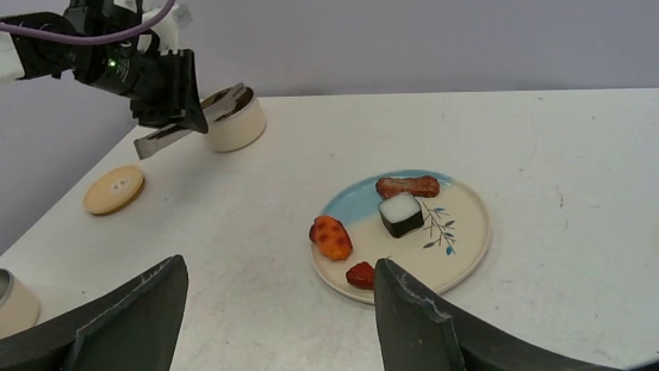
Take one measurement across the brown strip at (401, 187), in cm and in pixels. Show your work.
Real size ≈ 7.8 cm
Endpoints: (375, 188), (439, 186)
Apparent size = √((439 - 375)² + (188 - 186)²) = 64 px
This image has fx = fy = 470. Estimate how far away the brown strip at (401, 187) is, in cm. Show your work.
Depth = focal length × real size / apparent size = 470 × 7.8 / 64 = 57.3 cm
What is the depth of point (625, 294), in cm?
41.9
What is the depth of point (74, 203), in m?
0.85
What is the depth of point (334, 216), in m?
0.60
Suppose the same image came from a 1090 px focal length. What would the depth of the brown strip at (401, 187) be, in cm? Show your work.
Depth = focal length × real size / apparent size = 1090 × 7.8 / 64 = 132.8 cm
